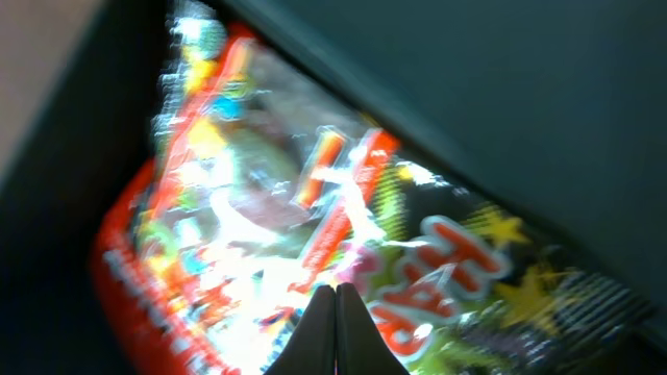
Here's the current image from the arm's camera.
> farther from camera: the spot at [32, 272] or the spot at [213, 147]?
Between the spot at [32, 272] and the spot at [213, 147], the more distant from the lens is the spot at [32, 272].
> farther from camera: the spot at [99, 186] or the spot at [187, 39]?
Between the spot at [99, 186] and the spot at [187, 39], the more distant from the lens is the spot at [99, 186].
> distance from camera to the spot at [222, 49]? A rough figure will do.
In camera coordinates, the spot at [222, 49] has a depth of 13 cm.
